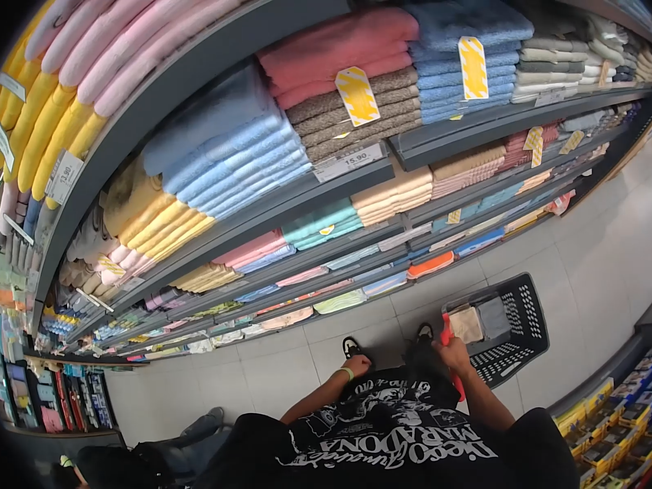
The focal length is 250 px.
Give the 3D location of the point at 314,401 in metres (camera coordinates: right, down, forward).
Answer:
(-0.030, 0.343, 0.469)

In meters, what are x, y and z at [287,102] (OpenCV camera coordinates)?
(-0.051, -0.182, 0.282)

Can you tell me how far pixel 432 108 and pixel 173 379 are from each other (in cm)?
260.2

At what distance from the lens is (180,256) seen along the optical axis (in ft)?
1.468

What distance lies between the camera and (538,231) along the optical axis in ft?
3.553

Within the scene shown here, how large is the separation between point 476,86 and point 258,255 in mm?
567

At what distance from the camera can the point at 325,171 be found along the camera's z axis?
0.349 metres

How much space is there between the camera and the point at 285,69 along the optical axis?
22.6 cm

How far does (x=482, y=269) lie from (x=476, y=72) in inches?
52.51

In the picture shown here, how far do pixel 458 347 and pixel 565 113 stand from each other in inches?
25.49

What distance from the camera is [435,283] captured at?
1.351 metres

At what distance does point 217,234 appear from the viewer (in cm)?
42.5

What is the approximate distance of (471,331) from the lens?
3.338ft

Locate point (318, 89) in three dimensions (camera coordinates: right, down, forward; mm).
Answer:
(-12, -194, 272)

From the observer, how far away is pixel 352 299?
1.282 meters

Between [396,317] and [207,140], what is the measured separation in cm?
135.5

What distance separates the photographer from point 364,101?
0.286 metres
